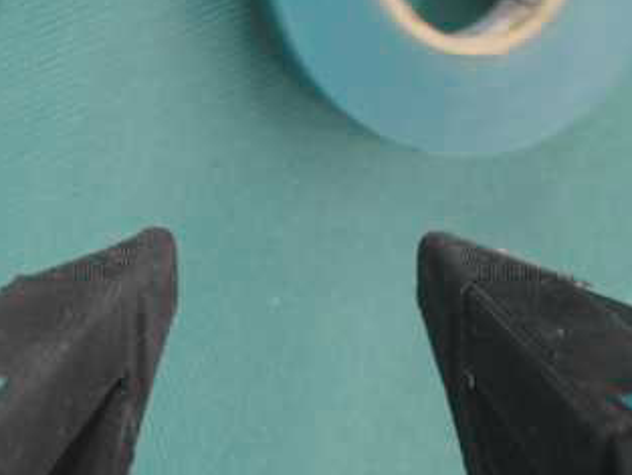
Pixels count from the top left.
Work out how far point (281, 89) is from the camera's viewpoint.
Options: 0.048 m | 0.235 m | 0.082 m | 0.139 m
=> 0.235 m
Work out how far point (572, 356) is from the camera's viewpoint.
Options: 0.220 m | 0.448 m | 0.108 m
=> 0.108 m
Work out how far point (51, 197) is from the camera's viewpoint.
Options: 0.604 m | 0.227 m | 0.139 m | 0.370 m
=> 0.227 m
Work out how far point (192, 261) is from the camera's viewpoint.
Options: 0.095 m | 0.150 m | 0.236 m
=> 0.236 m
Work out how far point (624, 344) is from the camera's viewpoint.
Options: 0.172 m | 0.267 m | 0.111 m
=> 0.111 m
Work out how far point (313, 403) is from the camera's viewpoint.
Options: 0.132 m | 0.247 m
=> 0.247 m
